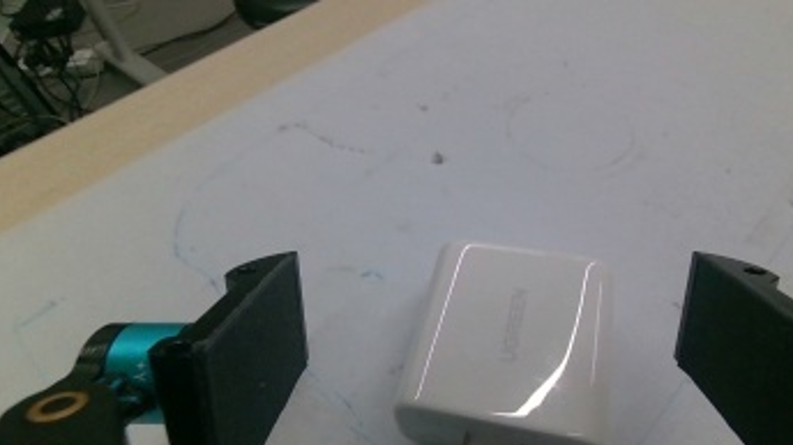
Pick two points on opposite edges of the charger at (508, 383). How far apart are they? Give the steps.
Actual span ≈ 4.6 cm
Opposite edges: (404, 370), (608, 396)
Apparent span = √((608 - 404)² + (396 - 370)²) = 206 px
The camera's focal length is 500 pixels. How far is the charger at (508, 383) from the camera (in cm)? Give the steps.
Distance = focal length · actual span / apparent span = 500 · 4.6 / 206 = 11.2 cm
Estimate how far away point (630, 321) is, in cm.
14.9
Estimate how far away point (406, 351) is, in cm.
14.6
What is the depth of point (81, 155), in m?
0.221
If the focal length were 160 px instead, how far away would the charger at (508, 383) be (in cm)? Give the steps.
Distance = focal length · actual span / apparent span = 160 · 4.6 / 206 = 3.6 cm
